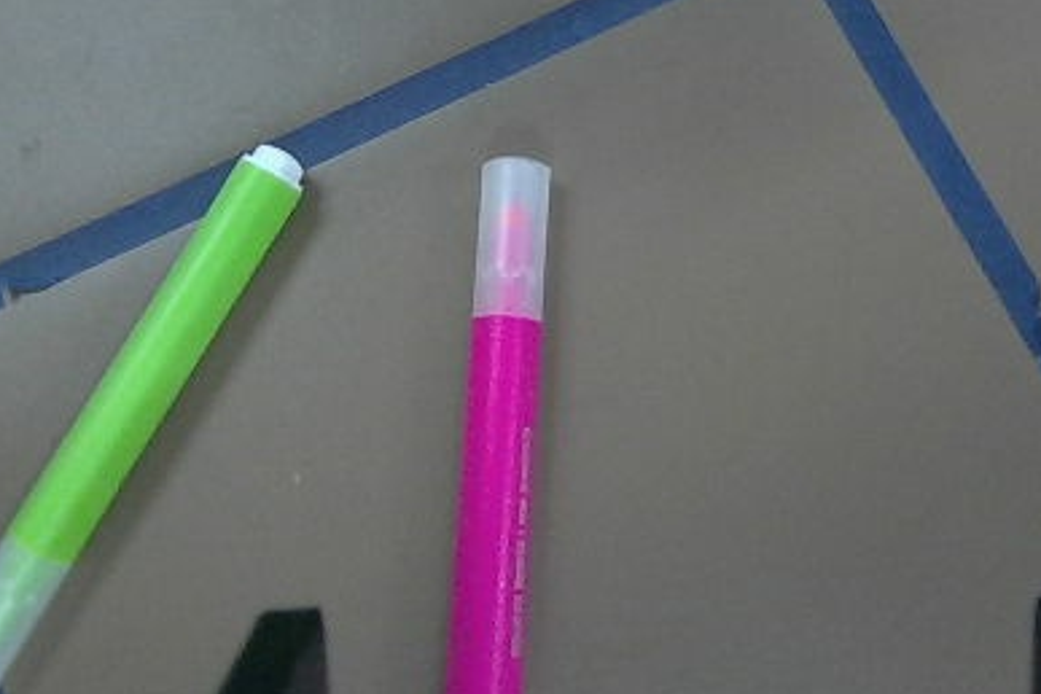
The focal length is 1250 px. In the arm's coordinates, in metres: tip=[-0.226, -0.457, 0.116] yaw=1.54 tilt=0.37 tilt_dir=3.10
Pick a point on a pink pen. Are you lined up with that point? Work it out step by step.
Pink pen: at (488, 582)
Spot straight below the gripper: (640, 594)
Offset right in the picture ≈ -0.032 m
Offset up in the picture ≈ 0.004 m
Picture right, in the arm's axes = (cos(yaw), sin(yaw)) = (cos(1.54), sin(1.54)) = (0.031, 1.000)
Picture up, in the arm's axes = (-sin(yaw), cos(yaw)) = (-1.000, 0.031)
Move = offset right × picture right + offset up × picture up = -0.032 × (0.031, 1.000) + 0.004 × (-1.000, 0.031) = (-0.005, -0.032) m
Goal = tip + move = (-0.226, -0.457) + (-0.005, -0.032) = (-0.231, -0.489) m
Distance to move = √((-0.005)² + (-0.032)²) = 0.032 m
Lined up (within 0.02 m)? 0.032 ≥ 0.02, so no
